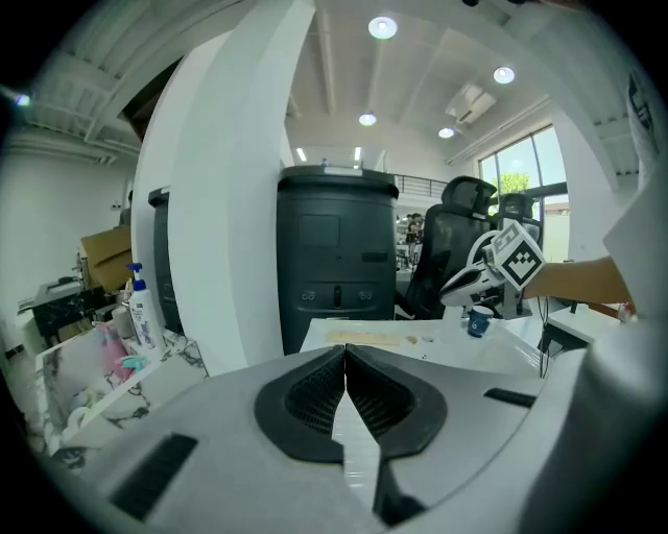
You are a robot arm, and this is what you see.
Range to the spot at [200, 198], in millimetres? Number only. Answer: 258
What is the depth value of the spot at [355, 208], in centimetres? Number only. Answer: 57
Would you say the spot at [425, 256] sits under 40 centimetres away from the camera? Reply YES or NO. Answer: NO.
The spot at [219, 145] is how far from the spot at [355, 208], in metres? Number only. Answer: 0.46
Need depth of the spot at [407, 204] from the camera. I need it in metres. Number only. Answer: 5.49
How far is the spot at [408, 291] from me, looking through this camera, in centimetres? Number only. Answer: 88
